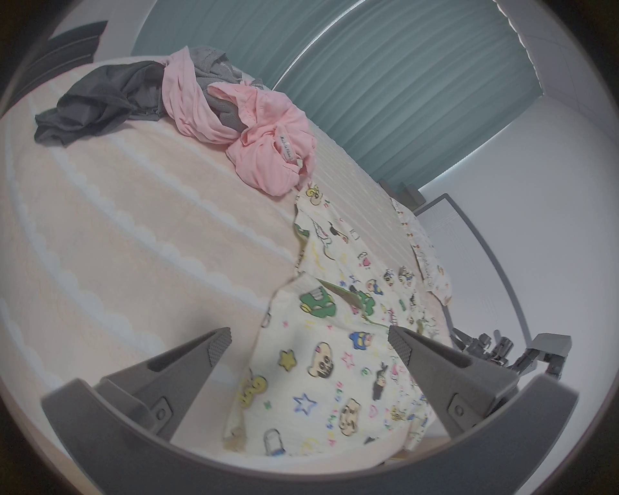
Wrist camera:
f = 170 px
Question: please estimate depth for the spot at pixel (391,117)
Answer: 107 centimetres.

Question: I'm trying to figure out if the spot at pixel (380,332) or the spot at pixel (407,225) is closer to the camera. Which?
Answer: The spot at pixel (380,332).

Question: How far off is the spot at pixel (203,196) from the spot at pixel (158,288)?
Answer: 12 centimetres.

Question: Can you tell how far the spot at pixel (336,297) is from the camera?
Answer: 20 centimetres.

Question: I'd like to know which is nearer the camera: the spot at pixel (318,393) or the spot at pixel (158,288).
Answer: The spot at pixel (158,288).

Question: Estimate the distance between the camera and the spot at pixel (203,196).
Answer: 18 centimetres.

